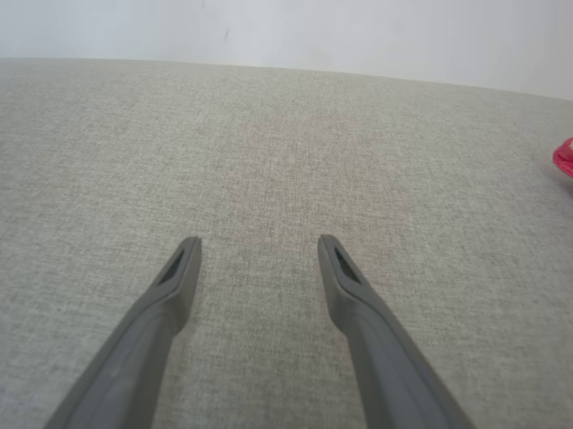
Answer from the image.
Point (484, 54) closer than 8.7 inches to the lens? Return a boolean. false
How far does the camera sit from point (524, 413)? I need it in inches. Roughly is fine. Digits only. 3
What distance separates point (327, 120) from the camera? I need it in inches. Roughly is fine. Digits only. 8
